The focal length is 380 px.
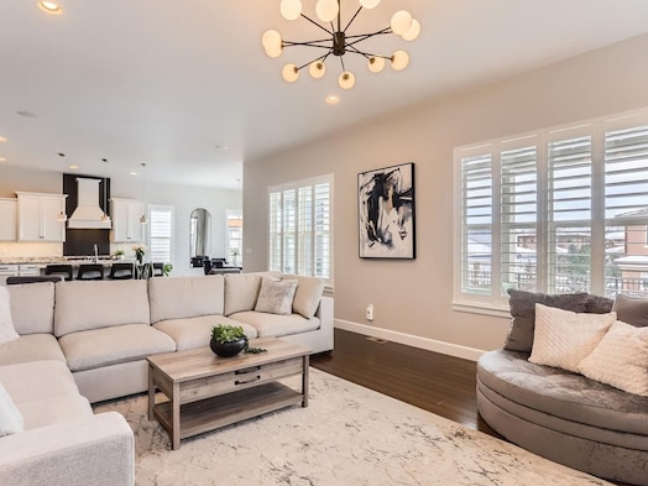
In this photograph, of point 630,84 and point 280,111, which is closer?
point 630,84

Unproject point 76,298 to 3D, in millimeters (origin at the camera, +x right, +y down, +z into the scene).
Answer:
(-2225, 498, 3196)

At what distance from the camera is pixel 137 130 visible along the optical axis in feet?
17.7

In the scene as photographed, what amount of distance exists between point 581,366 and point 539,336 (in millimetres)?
321

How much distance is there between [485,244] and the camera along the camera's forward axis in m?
4.12

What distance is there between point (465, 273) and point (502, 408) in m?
1.98

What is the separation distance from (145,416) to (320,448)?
131cm

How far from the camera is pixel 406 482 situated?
197 cm

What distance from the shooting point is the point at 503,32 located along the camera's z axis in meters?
3.12

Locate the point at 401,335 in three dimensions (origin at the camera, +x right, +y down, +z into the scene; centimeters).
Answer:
(96, 117, 479)

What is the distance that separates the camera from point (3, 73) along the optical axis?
3.50 m

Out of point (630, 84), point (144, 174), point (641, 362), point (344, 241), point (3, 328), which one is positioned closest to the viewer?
point (641, 362)

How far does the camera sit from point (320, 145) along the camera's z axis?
19.4 feet

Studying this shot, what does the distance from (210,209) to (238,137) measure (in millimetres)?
5442

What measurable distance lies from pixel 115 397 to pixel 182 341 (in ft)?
2.09

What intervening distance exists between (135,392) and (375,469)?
1.96 metres

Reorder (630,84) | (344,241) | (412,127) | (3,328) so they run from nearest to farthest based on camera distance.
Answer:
(3,328)
(630,84)
(412,127)
(344,241)

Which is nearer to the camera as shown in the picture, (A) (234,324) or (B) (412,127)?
(A) (234,324)

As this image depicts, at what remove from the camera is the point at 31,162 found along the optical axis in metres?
7.36

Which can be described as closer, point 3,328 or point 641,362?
point 641,362

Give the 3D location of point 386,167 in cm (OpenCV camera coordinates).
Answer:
(80, -98, 499)

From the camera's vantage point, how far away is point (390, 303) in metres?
4.95

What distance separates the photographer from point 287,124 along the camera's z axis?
525cm
